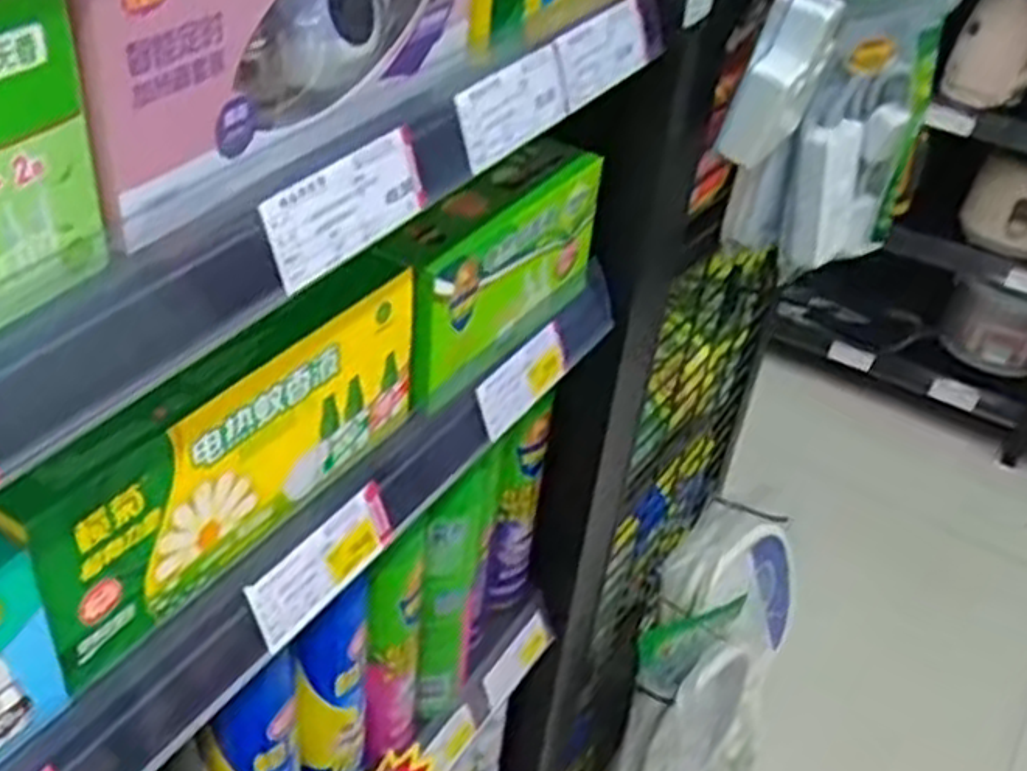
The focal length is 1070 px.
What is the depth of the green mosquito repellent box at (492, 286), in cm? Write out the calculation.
Endpoints: (597, 154), (415, 405)
Actual size ≈ 19.1 cm
Size in pixels = sqrt((597 - 415)^2 + (405 - 154)^2) = 310 px
Depth = focal length * actual size / size in pixels = 1070 * 19.1 / 310 = 65.9 cm
